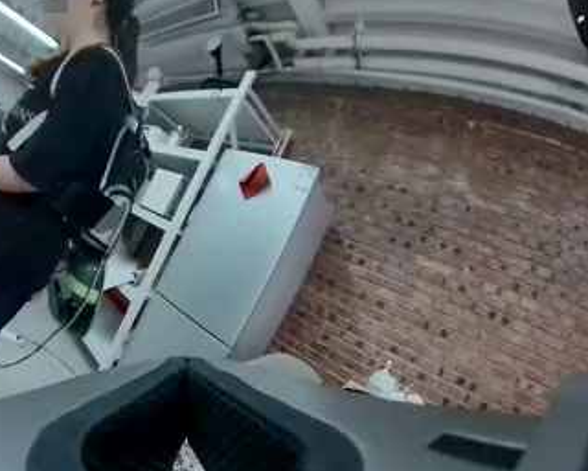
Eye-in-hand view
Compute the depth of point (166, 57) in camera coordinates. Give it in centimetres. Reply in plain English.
Measured from the camera, point (166, 57) is 232.8 cm away.
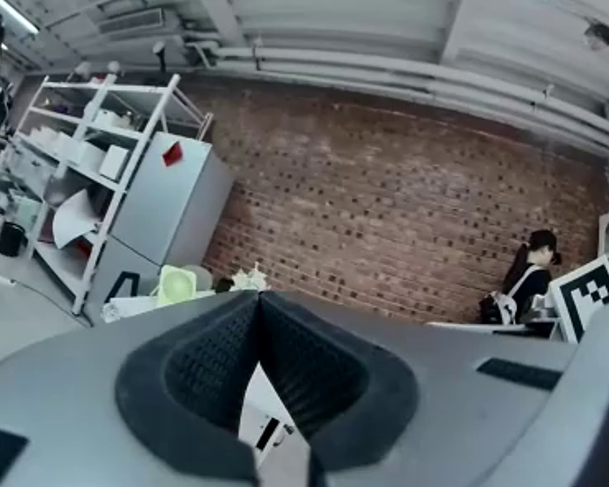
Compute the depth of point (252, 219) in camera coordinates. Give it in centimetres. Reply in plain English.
Measured from the camera, point (252, 219) is 199.0 cm away.
